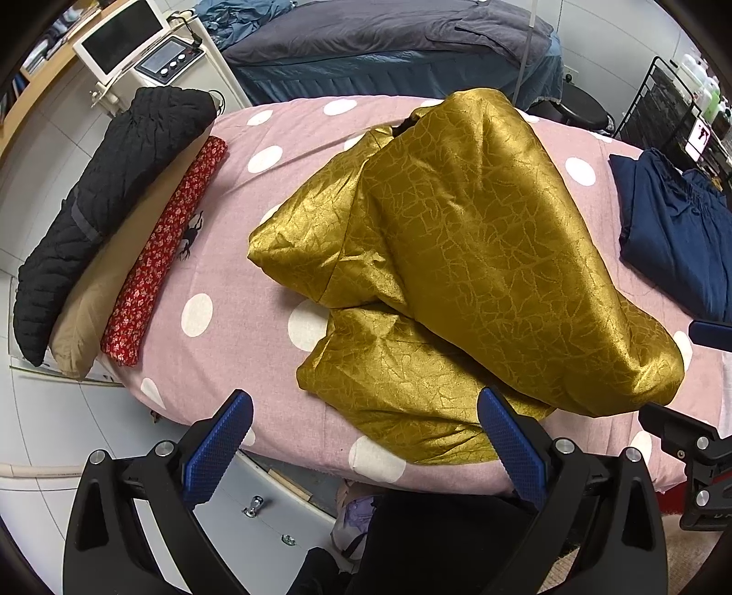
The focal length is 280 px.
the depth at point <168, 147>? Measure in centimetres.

32.1 centimetres

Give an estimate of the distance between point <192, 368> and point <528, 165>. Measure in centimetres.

49.9 centimetres

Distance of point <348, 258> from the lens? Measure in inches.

10.4 inches

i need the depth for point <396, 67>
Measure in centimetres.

79.1 centimetres

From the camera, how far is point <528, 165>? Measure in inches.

5.5 inches

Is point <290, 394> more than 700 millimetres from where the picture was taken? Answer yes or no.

no

